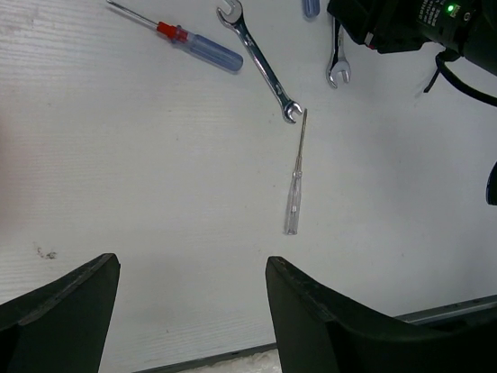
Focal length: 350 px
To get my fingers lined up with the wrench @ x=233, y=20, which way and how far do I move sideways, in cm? My estimate is 3.0 cm right.
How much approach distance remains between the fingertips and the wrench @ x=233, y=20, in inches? 10.5 in in the pointing direction.
